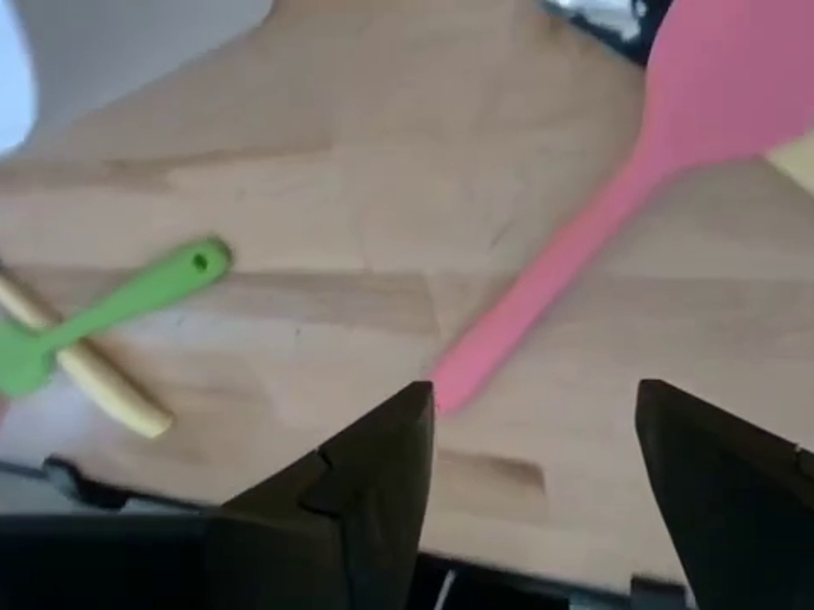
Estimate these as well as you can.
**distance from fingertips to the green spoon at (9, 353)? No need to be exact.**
13in

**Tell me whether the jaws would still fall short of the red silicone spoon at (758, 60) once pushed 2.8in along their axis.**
No

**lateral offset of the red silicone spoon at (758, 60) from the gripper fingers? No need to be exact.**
2in right

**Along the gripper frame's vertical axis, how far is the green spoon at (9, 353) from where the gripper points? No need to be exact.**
3in down

